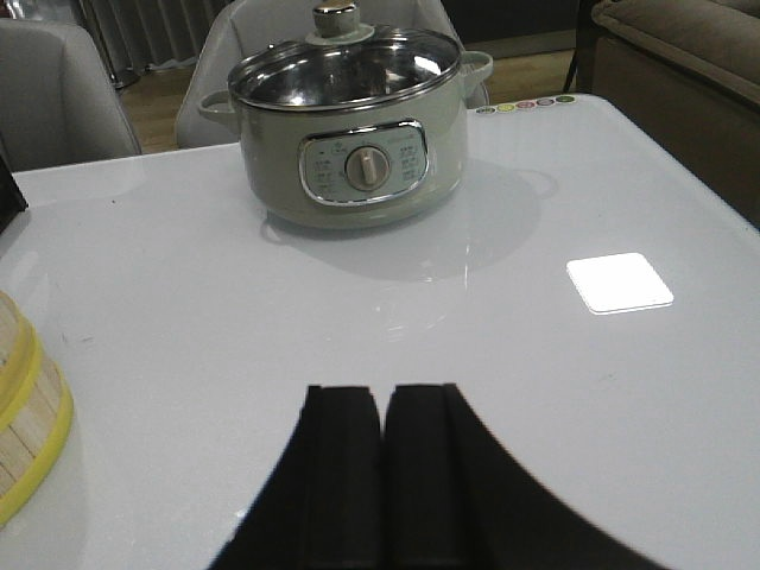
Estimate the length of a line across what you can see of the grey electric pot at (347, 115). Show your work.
Real size ≈ 25.4 cm
Edges: (228, 78), (464, 162)
Size in the image = √((464 - 228)² + (162 - 78)²) = 251 px
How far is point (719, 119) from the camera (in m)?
1.16
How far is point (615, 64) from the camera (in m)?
1.49
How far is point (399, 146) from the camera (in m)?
0.53
